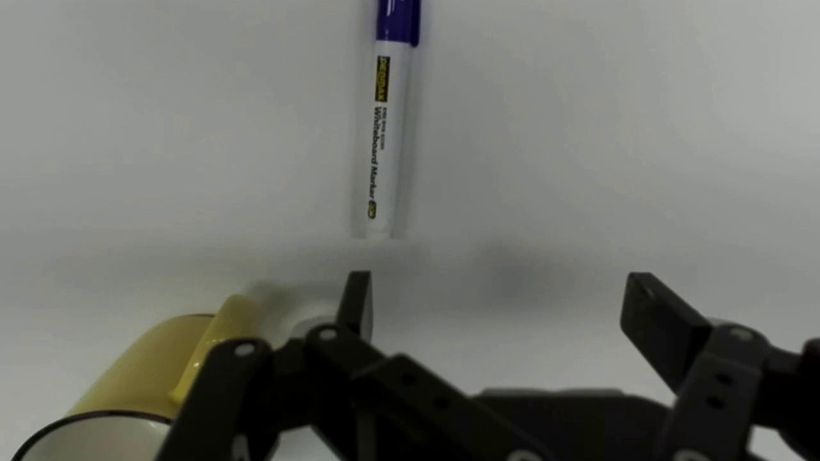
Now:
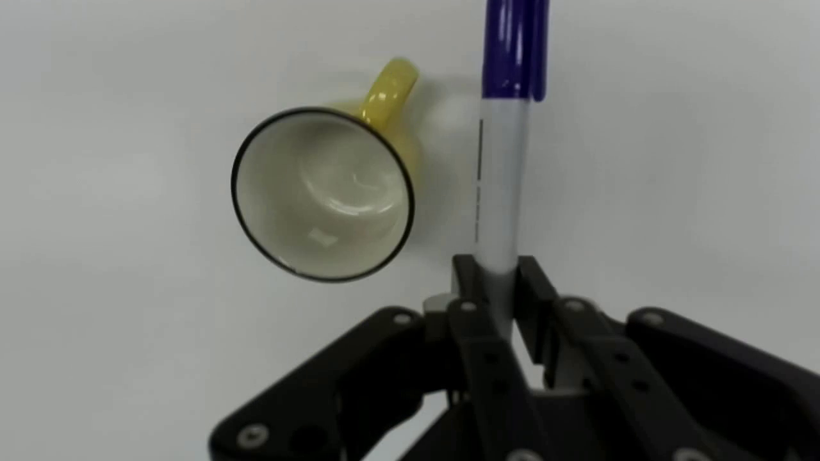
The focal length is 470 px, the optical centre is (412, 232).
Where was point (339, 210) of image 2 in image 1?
hidden
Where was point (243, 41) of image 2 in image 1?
[45, 262]
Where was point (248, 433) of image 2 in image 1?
on the gripper
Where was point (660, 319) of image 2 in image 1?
on the gripper
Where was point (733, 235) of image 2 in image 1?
hidden
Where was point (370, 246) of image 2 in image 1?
out of view
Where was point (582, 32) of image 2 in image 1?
[444, 239]
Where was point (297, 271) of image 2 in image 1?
out of view
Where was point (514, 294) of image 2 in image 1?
on the gripper
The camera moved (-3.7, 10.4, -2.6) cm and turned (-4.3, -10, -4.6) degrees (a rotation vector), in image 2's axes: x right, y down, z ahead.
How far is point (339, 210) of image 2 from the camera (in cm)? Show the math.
Same point in image 1: hidden, so can't triangulate
Depth by eye ≈ 32.1 cm
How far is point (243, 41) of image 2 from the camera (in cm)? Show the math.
Same point in image 1: (45, 262)
Lens distortion: small
Without the rotation = (45, 262) rotated by (4.3, 10, 4.6) degrees = (162, 202)
Shift in y = 202 - 41 = 161 px
Pixels from centre = 202 - 232 = -30 px
Depth = (focal length × move down - pixels from centre × move ahead) / shift = (470 × 10.4 - (-30) × (-2.6)) / 161 = (4888 - 78) / 161 = 4810 / 161 = 29.9 cm
